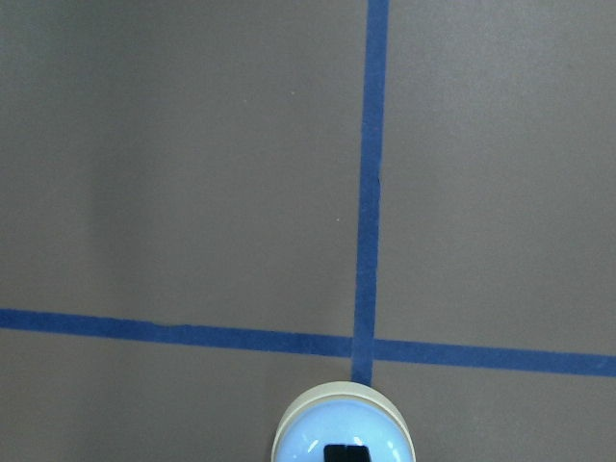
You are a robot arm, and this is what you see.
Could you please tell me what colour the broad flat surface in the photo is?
Grey or greyish brown
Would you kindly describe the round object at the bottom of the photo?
It is light blue with a pale, cream-coloured rim, and it is partly cut off by the photo's edge.
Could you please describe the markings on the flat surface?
Two straight blue lines cross each other on the surface.
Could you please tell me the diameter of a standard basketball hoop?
18 inches (about 46 cm)
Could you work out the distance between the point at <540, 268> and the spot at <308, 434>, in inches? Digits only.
5.1
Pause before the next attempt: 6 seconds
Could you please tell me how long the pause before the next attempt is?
The pause before the next attempt is 6 seconds.
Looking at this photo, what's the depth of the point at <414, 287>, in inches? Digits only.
8.2
